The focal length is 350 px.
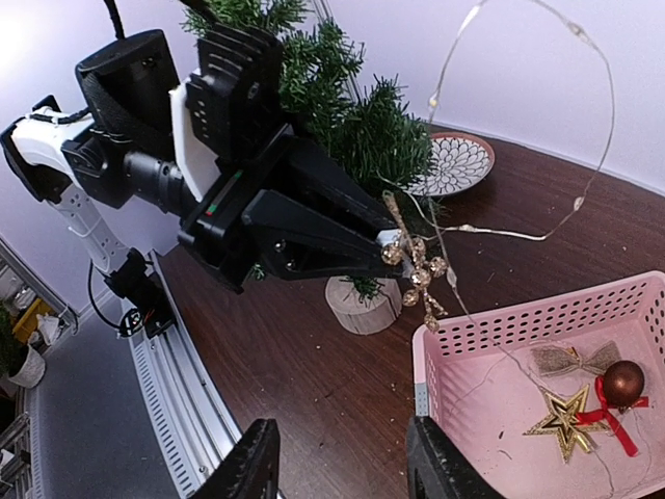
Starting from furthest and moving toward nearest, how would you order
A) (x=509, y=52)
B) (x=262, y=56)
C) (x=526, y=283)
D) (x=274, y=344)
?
(x=509, y=52) → (x=274, y=344) → (x=526, y=283) → (x=262, y=56)

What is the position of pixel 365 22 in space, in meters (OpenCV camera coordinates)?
(0.070, -0.566, 0.764)

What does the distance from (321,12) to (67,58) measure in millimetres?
662

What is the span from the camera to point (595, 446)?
0.816 ft

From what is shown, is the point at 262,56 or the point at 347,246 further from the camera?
the point at 347,246

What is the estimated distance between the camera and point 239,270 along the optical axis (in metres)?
0.186

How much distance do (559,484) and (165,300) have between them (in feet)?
2.308

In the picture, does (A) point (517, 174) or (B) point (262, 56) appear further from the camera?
(A) point (517, 174)

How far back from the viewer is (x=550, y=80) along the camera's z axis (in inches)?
19.96

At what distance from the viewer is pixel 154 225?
32.19 inches

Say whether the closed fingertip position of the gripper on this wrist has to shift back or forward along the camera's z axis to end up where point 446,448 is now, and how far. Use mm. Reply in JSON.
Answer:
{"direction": "back", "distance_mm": 20}

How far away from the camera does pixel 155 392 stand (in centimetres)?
49.6

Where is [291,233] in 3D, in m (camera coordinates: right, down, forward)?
(-0.021, -0.006, 0.161)

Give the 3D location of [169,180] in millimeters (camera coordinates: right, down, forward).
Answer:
(-104, -41, 199)

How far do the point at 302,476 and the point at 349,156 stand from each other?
354mm

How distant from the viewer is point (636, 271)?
1.173 feet

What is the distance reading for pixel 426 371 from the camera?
12.57 inches

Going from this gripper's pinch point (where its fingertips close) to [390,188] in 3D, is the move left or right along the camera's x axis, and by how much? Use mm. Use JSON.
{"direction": "right", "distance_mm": 48}

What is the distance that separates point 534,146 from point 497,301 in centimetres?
40.4

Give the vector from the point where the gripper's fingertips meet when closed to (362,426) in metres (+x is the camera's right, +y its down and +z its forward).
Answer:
(0.026, 0.151, 0.277)

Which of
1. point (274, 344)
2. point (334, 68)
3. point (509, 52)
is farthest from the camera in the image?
point (509, 52)

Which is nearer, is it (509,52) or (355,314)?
(355,314)

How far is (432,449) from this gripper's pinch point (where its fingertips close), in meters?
0.029

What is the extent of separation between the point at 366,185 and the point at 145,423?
49.0cm

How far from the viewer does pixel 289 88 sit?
0.231m

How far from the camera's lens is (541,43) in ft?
1.545

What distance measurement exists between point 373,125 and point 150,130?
0.219 m
